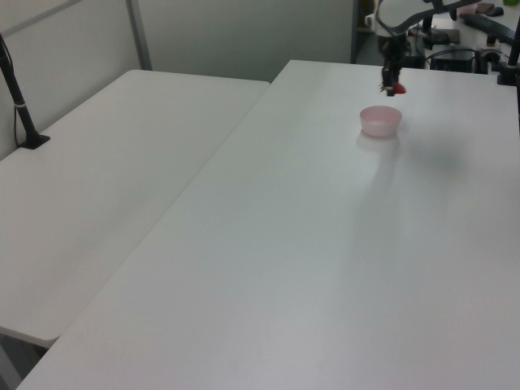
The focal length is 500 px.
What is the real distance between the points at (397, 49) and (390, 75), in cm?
6.7
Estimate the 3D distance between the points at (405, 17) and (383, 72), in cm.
22.0
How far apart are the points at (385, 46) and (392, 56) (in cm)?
3.2
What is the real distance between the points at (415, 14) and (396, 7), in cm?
4.4
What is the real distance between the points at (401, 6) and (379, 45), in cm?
21.5
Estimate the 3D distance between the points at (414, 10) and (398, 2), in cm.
4.2
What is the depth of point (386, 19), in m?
1.129
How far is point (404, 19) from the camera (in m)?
1.105
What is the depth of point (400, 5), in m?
1.091
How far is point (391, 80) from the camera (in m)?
1.323
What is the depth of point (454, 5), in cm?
102.4
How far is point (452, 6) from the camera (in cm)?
103.0
